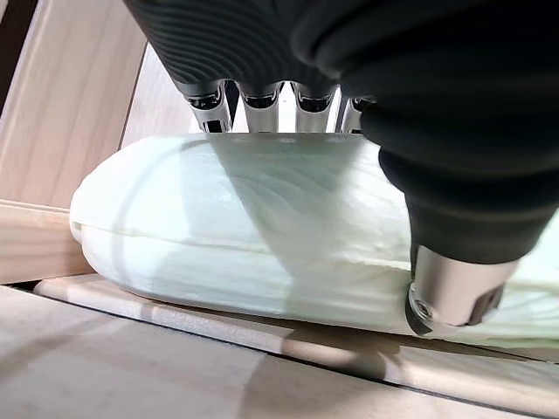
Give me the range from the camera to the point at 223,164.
11.1 cm.
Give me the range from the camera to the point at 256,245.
10.1 cm.
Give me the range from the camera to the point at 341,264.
9.6 cm.
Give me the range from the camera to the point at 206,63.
7.8 cm.
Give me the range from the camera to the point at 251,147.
11.4 cm.
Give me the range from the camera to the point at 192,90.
10.8 cm.
